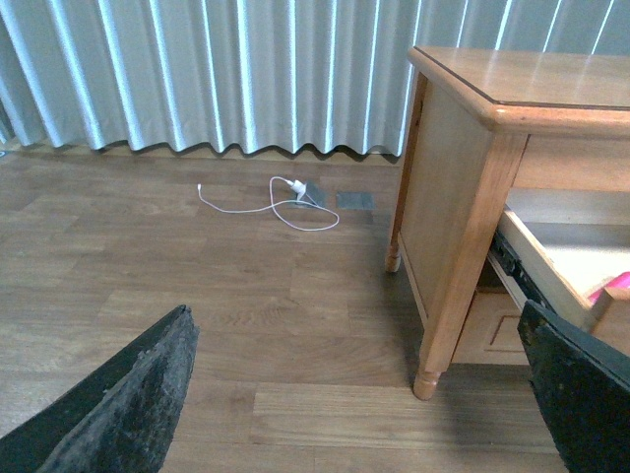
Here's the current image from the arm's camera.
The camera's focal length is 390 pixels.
<question>Judging from the image, how far is the cabinet leg at 428,378 from pixel 182,239?
[1] 1039 mm
[2] 742 mm</question>
<answer>2</answer>
<question>I need to know: is pixel 315,65 nearer the camera than the cabinet leg at 428,378 is?
[1] No
[2] Yes</question>
<answer>1</answer>
<question>In this picture, how far from the camera is pixel 241,260?
[1] 3217 mm
[2] 2191 mm
[3] 1016 mm
[4] 1492 mm</question>
<answer>3</answer>
<question>What depth does the camera see pixel 343,139 at?
[1] 2349 mm
[2] 1577 mm</question>
<answer>2</answer>
<question>What's the z-distance of pixel 333,338 from the camera?
[1] 809 mm
[2] 1300 mm
[3] 503 mm
[4] 2089 mm</question>
<answer>1</answer>
<question>More than 300 mm between the camera and pixel 430,383?
[1] No
[2] Yes</question>
<answer>2</answer>
